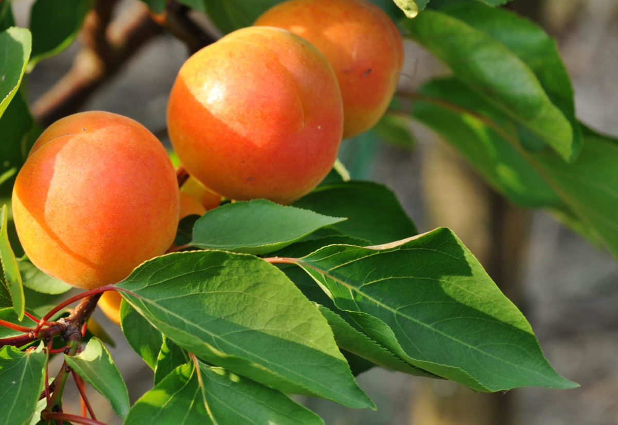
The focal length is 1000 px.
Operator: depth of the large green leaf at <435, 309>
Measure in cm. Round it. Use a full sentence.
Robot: The depth at the large green leaf at <435, 309> is 27cm.
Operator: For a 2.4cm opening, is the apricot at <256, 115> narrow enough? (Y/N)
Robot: N.
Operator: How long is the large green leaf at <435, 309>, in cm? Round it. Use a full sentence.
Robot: A ruler laid along the large green leaf at <435, 309> would read about 8cm.
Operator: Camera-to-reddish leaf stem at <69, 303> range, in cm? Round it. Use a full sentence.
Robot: The reddish leaf stem at <69, 303> sits 27cm from the camera.
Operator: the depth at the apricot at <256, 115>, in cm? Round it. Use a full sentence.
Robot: From the viewpoint of this photo, the apricot at <256, 115> is 28cm away.
